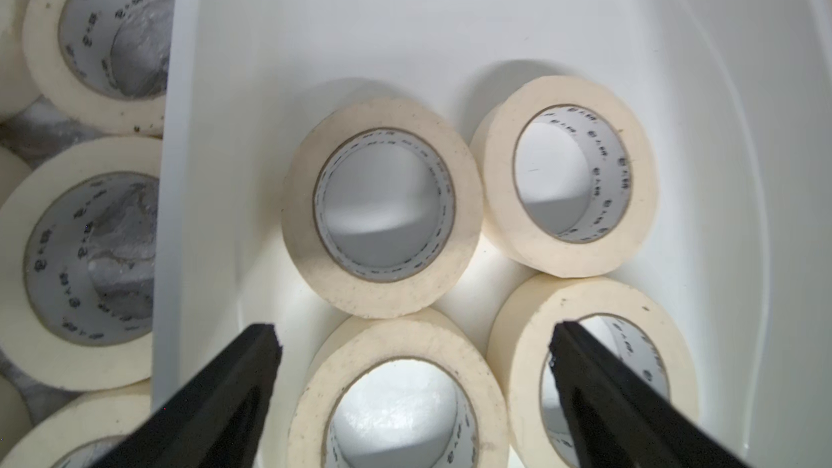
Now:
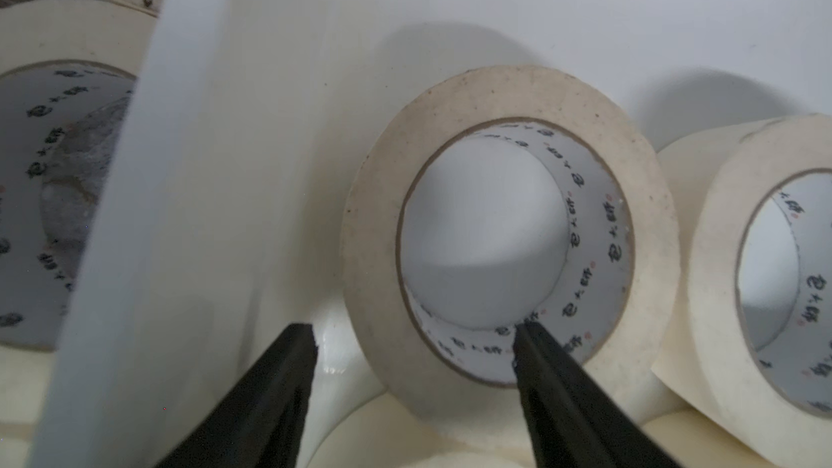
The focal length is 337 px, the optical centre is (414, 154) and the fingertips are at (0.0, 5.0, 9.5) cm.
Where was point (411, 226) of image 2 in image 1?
[331, 211]
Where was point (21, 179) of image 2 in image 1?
[75, 260]
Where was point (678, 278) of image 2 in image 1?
[481, 191]
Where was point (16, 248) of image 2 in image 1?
[83, 302]
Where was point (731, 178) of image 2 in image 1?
[498, 127]
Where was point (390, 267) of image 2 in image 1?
[314, 234]
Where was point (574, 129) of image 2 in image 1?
[402, 126]
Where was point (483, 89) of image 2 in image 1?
[344, 120]
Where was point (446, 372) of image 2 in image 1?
[361, 283]
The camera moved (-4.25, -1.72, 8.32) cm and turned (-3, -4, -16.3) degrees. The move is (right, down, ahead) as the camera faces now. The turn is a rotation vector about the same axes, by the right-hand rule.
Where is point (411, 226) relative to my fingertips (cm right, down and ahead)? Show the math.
Match in image 1: (331, 211)
Lens distortion: small
Without the rotation = (331, 211) rotated by (3, 4, 16.3) degrees = (346, 171)
Disparity in x = 346 - 411 = -65 px
Pixels from centre = 346 - 414 = -68 px
Depth = (focal length * move right - pixels from centre * move ahead) / disparity = (337 * (-4.25) - (-68) * 8.32) / (-65) = (-1432.25 - (-565.76)) / (-65) = -866.49 / (-65) = 13.3 cm
Right of the camera: about -0.2 cm
Down from the camera: about 2.7 cm
Offset = (right, down, depth) - fingertips = (-0.2, 2.7, 13.3) - (0.0, 5.0, 9.5) = (-0.2, -2.3, 3.8) cm
If I closed now, would that point be between the fingertips? no
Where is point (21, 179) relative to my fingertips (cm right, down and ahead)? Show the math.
Match in image 1: (75, 260)
Lens distortion: small
Without the rotation = (75, 260) rotated by (3, 4, 16.3) degrees = (109, 146)
Disparity in x = 109 - 21 = 88 px
Pixels from centre = 109 - 414 = -305 px
Depth = (focal length * move right - pixels from centre * move ahead) / disparity = (337 * (-4.25) - (-305) * 8.32) / 88 = (-1432.25 - (-2537.6)) / 88 = 1105.35 / 88 = 12.6 cm
Right of the camera = (x - centre x) * depth / focal length = (21 - 414) * 12.6 / 337 = -14.7 cm
Down from the camera = (y - centre y) * depth / focal length = (179 - 154) * 12.6 / 337 = 0.9 cm
Offset = (right, down, depth) - fingertips = (-14.7, 0.9, 12.6) - (0.0, 5.0, 9.5) = (-14.7, -4.1, 3.1) cm
If I closed now, would that point be between the fingertips? no
